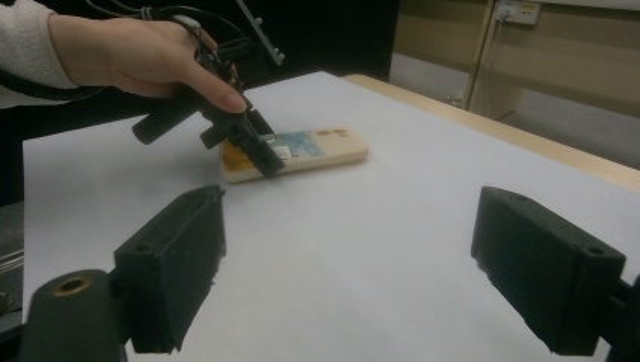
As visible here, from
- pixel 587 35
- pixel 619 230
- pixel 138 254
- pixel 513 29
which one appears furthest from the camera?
pixel 513 29

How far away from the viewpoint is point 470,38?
5.276 feet

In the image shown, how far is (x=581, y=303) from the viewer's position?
0.218 ft

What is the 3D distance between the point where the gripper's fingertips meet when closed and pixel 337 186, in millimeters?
235

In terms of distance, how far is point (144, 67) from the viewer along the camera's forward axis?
0.28 meters

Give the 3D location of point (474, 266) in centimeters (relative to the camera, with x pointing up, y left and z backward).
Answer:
(-6.7, -12.2, -25.7)

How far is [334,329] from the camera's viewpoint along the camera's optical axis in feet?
0.71

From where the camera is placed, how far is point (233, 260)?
26.4 cm

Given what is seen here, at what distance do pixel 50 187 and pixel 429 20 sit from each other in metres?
1.86

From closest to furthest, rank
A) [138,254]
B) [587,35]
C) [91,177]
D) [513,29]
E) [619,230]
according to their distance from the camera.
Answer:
[138,254] < [619,230] < [91,177] < [587,35] < [513,29]

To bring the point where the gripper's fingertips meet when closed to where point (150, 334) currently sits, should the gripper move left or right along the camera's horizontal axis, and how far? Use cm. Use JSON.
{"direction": "left", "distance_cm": 4.4}

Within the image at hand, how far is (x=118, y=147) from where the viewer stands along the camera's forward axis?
417 millimetres

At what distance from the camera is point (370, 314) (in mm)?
224

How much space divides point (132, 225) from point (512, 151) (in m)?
0.43

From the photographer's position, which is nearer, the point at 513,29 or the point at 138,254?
the point at 138,254

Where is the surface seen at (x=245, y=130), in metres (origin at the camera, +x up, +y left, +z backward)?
(0.047, 0.069, -0.305)

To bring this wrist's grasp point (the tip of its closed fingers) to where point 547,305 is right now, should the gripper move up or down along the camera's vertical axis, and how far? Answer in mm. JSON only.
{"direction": "down", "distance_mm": 21}

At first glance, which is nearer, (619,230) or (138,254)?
(138,254)

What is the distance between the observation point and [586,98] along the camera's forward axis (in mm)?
1349

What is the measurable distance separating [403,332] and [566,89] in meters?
1.62

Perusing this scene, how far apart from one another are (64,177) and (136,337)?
388 millimetres

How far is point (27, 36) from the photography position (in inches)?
10.28

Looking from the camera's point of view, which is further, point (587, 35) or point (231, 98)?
point (587, 35)

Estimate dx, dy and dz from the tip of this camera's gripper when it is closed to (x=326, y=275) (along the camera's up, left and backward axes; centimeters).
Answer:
(-6.6, 0.4, -13.9)

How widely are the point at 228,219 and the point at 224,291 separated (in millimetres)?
81

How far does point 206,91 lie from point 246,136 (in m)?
0.05

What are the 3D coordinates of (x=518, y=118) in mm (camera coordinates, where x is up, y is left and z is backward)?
(380, -1202, -1974)
